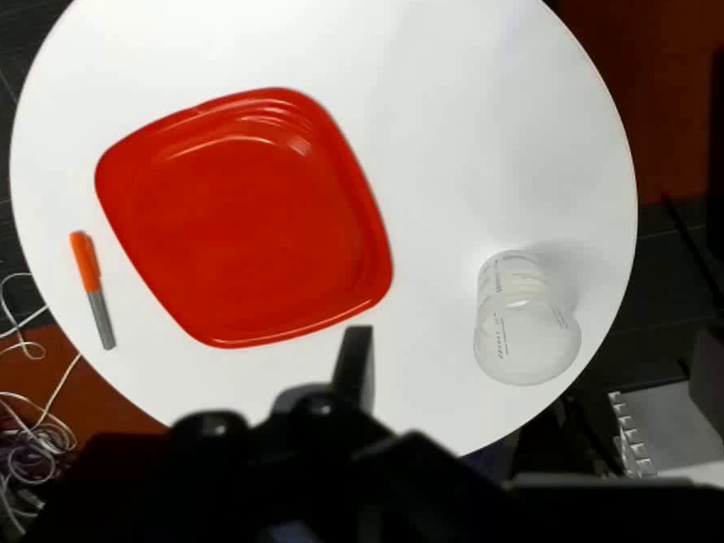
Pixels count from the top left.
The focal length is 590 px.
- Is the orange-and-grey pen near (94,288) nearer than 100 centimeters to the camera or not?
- yep
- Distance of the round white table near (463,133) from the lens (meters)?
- 0.540 meters
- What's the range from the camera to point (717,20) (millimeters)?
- 1154 millimeters
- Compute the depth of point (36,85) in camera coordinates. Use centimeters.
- 55.9 centimeters
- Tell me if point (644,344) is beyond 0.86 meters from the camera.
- yep
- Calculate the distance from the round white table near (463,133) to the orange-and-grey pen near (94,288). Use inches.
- 16.3 inches
